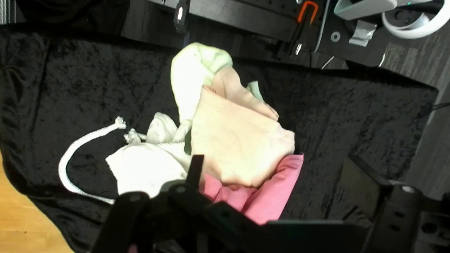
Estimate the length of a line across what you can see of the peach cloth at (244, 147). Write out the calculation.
Actual span ≈ 18.9 cm
Endpoints: (199, 101), (272, 175)
Span in the image = √((272 − 199)² + (175 − 101)²) = 104 px
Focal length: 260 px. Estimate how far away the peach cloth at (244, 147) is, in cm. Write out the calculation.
Distance from the camera = focal length × actual span ÷ span in the image = 260 × 18.9 ÷ 104 = 47.2 cm
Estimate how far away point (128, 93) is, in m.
0.519
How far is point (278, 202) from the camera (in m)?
0.437
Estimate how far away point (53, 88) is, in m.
0.504
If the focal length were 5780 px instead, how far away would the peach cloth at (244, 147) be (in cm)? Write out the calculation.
Distance from the camera = focal length × actual span ÷ span in the image = 5780 × 18.9 ÷ 104 = 1050.4 cm
